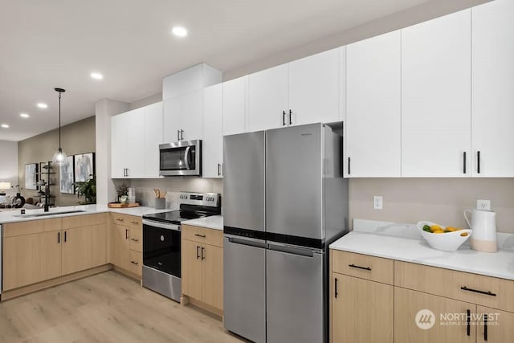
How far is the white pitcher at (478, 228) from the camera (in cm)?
170.1
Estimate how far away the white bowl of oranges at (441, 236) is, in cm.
170.7
